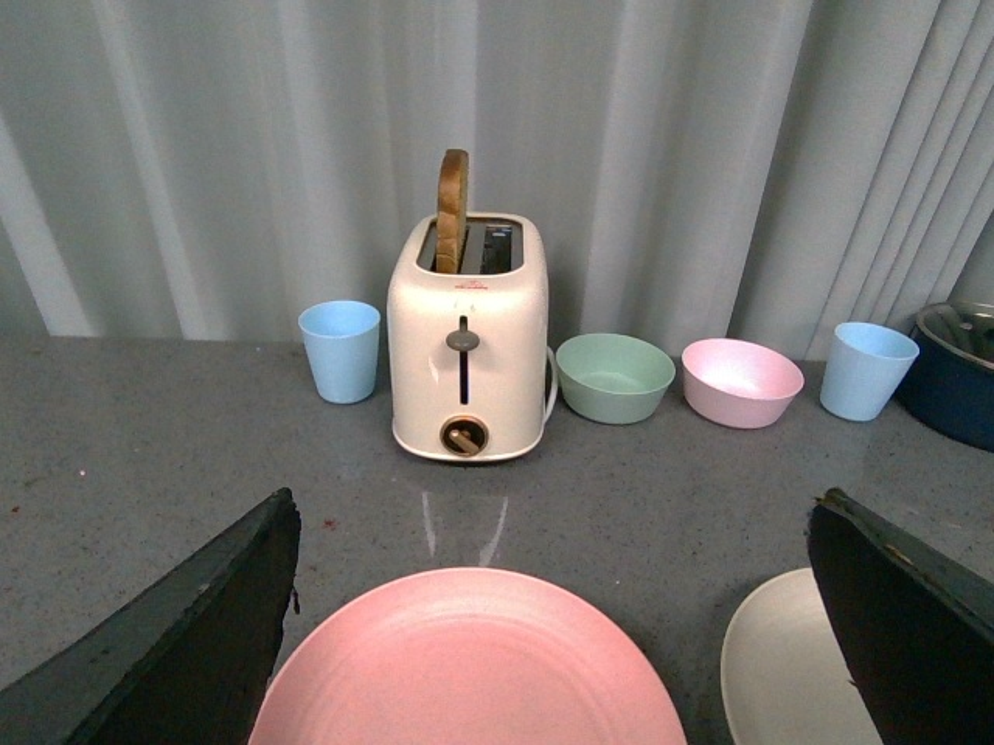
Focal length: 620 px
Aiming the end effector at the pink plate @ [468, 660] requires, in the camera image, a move down.
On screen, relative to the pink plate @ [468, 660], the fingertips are higher.
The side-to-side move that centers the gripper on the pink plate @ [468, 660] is 2.6 cm to the left.
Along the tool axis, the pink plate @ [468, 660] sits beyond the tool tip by 17.1 cm.
